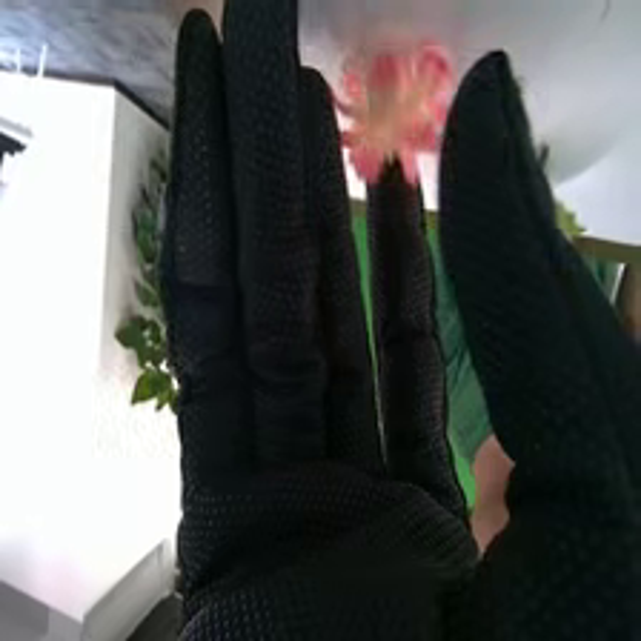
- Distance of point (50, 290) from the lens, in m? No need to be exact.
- 2.38m.
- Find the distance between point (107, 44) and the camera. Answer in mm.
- 1961mm.
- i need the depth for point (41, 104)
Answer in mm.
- 2391mm.
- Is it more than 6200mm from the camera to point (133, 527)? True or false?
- False.
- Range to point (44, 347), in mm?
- 2392mm.
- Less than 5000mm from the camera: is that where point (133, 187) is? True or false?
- True.
